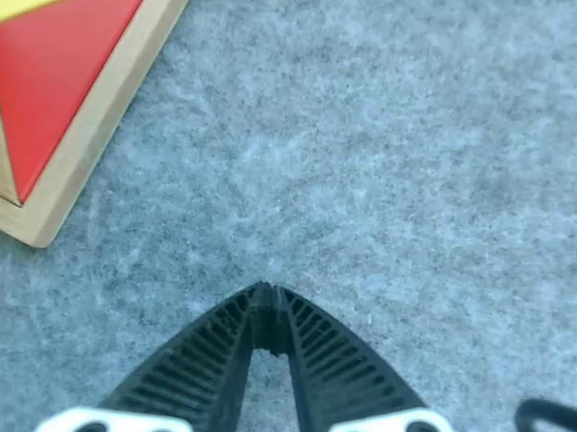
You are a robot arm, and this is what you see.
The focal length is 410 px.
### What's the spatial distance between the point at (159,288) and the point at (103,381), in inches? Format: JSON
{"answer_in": 1.4}

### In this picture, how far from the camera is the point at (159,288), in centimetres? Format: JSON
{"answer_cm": 14.1}

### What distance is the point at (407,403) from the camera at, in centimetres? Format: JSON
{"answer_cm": 8.0}

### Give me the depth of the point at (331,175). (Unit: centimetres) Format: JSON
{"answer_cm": 14.1}

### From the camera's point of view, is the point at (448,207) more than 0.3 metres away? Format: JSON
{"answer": false}

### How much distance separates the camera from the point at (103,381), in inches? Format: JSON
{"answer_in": 5.4}

